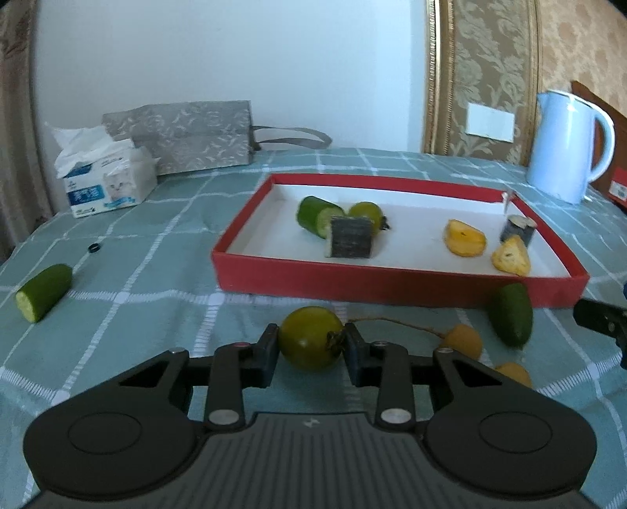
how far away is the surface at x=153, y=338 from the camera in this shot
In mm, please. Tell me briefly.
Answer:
It's about 172 mm away.
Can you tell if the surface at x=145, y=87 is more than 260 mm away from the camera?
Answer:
yep
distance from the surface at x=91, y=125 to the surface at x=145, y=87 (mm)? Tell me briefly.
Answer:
About 228 mm, straight-line.
